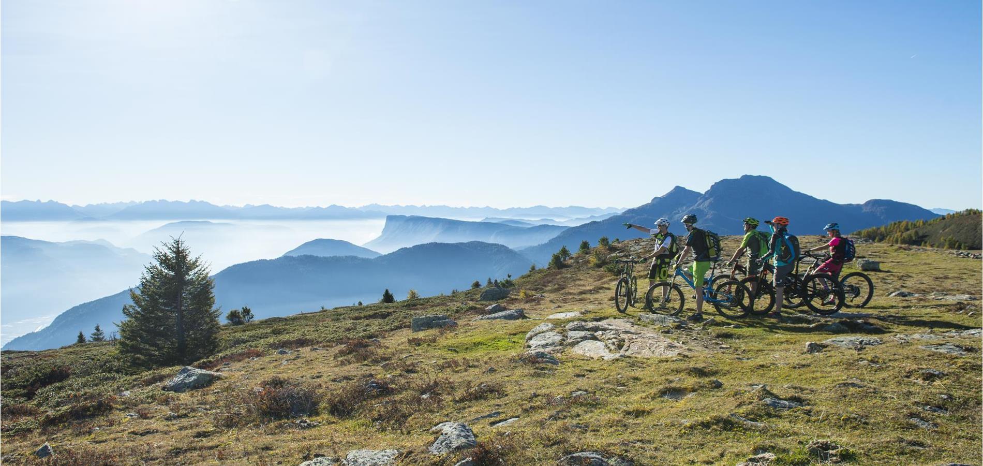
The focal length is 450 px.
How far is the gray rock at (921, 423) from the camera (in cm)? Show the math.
Edges: (908, 419), (936, 428)
Real span ≈ 35.9 cm
Span in pixels = √((936 − 908)² + (428 − 419)²) = 29 px
Depth = focal length × real span / span in pixels = 450 × 35.9 / 29 = 557.1 cm
